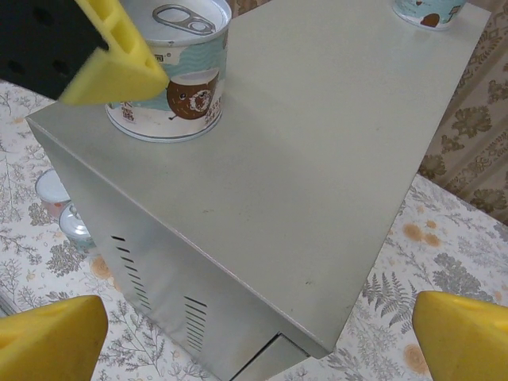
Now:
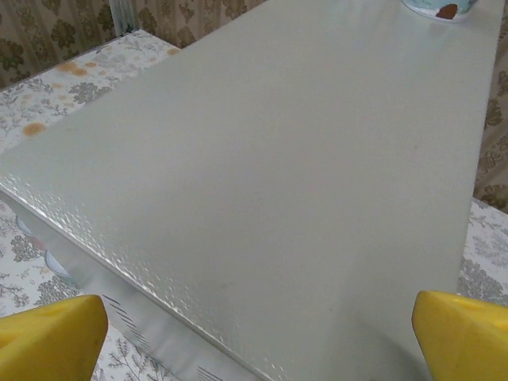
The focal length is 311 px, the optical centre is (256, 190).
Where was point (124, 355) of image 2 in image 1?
[123, 314]
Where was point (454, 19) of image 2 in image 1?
[437, 27]
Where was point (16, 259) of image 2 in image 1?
[32, 223]
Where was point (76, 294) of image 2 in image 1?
[84, 258]
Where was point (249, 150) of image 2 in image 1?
[237, 120]
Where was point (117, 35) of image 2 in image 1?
hidden
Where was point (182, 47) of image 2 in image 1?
hidden
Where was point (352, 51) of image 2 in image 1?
[338, 49]
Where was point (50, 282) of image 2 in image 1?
[61, 245]
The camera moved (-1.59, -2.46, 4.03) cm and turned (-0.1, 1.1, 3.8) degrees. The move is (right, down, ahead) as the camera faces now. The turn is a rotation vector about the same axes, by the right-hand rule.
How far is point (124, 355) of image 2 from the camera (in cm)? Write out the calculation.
In image 1: (123, 314)
Lens distortion: small
Corrected for the turn = (123, 314) rotated by (0.1, -1.1, -3.8) degrees = (125, 323)
Shift in y = 323 - 355 = -32 px
Pixels from centre = 323 - 190 = 133 px
Depth = (focal length * move down - pixels from centre * move ahead) / shift = (311 * (-2.46) - 133 * 4.03) / (-32) = (-765.06 - 535.99) / (-32) = -1301.05 / (-32) = 40.7 cm
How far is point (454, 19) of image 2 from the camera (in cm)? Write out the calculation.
In image 1: (437, 27)
Lens distortion: small
Corrected for the turn = (437, 27) rotated by (0.1, -1.1, -3.8) degrees = (418, 17)
Shift in x = 418 - 454 = -36 px
Pixels from centre = 418 - 256 = 162 px
Depth = (focal length * move right - pixels from centre * move ahead) / shift = (311 * (-1.59) - 162 * 4.03) / (-36) = (-494.49 - 652.86) / (-36) = -1147.35 / (-36) = 31.9 cm
